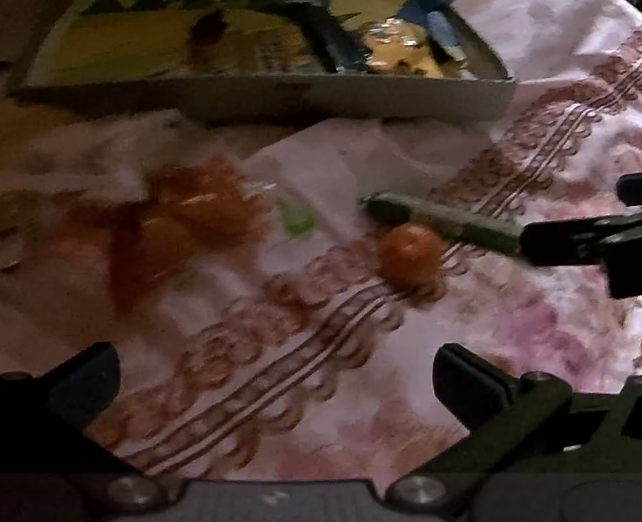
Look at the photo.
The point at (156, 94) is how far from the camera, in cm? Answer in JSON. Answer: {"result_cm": 27.1}
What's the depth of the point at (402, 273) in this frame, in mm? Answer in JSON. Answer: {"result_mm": 254}
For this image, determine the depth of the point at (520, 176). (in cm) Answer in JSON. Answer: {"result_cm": 35.4}
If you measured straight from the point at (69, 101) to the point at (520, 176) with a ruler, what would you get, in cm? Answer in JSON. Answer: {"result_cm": 32.3}
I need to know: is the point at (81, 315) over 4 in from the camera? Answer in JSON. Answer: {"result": true}
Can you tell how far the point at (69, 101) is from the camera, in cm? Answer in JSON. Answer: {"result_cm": 25.8}
